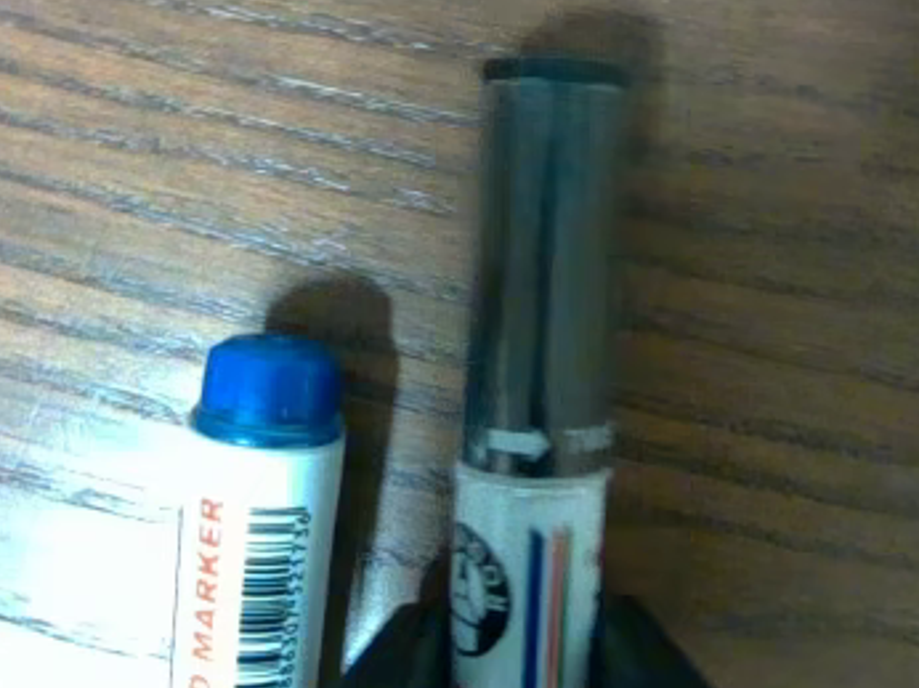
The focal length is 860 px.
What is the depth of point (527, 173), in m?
0.080
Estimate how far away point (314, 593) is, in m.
0.087
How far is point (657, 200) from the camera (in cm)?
9.0
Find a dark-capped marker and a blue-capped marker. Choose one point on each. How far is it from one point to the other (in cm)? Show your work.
Dark-capped marker: pixel (540, 272), depth ≈ 8.0 cm
Blue-capped marker: pixel (261, 567), depth ≈ 8.3 cm
Offset in the image plane ≈ 3.9 cm
Depth offset = 8.3 - 8.0 = 0.3 cm
Straight-line distance = √(offset in the image plane² + depth offset²) = √(3.9² + 0.3²) = 3.9 cm
